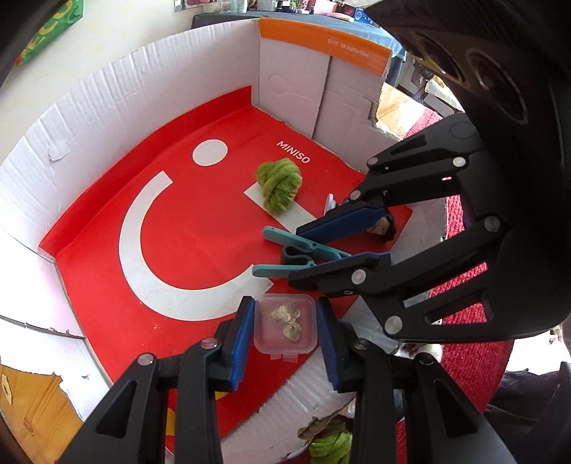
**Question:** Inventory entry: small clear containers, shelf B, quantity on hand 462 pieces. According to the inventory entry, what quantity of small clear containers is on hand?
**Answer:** There are 462 pieces on hand.

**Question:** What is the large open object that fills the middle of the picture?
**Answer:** Box

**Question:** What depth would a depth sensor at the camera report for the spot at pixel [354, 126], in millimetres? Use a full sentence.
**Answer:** In camera coordinates, the spot at pixel [354, 126] has a depth of 152 mm.

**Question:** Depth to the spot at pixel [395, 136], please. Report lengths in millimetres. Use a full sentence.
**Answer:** Measured from the camera, the spot at pixel [395, 136] is 137 mm away.

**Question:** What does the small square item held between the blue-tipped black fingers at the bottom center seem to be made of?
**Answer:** Clear plastic

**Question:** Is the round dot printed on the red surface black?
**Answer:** No, it is white.

